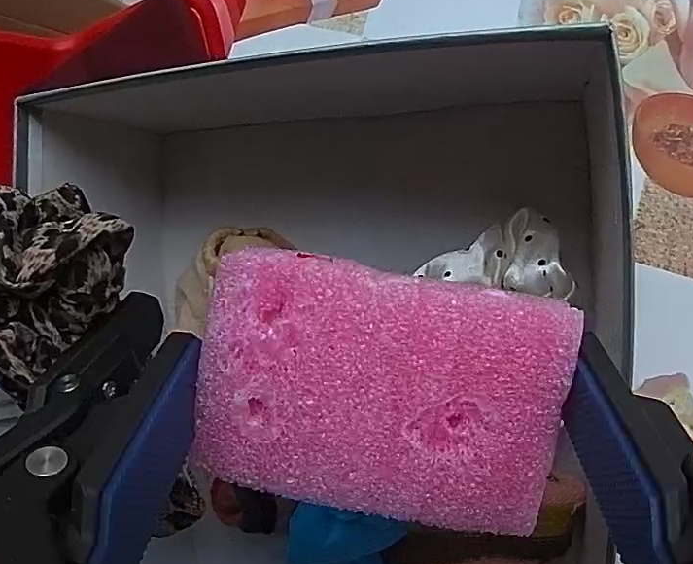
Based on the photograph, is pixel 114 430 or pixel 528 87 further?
pixel 528 87

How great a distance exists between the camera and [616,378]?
9.9cm

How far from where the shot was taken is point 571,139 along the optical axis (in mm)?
223

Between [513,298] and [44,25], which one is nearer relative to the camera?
[513,298]

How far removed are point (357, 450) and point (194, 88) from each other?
0.431 feet

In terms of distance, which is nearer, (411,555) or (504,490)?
(504,490)

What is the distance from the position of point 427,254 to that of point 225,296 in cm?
14.7

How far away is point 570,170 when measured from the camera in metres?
0.224

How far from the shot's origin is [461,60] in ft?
0.519

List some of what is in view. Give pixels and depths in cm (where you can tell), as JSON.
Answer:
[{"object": "pink foam sponge", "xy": [382, 400], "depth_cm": 10.8}, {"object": "leopard-print scrunchie", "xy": [37, 268], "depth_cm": 13.8}, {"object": "open box", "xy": [610, 200]}]

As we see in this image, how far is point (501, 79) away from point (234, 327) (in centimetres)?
12.8

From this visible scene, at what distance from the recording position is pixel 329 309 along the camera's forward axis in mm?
109

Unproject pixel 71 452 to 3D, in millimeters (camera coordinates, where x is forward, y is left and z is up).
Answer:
(84, 42, -28)

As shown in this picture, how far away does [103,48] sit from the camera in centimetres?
58.5

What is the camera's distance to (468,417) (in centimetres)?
10.7

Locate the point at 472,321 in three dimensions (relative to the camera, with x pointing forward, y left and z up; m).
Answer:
(0.105, -0.022, -0.007)

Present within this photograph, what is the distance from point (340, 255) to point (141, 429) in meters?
0.176

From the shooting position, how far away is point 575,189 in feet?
0.736
